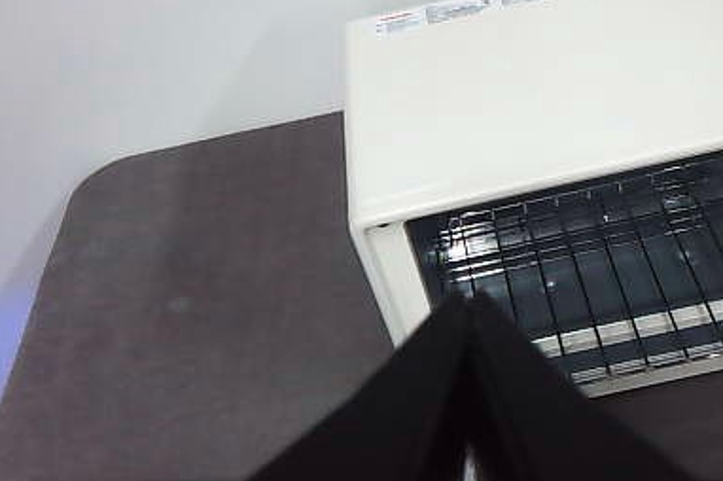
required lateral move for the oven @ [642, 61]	Right.
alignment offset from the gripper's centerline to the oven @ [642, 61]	10.4 cm to the right, 6.1 cm down.
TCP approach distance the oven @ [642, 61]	39.6 cm.
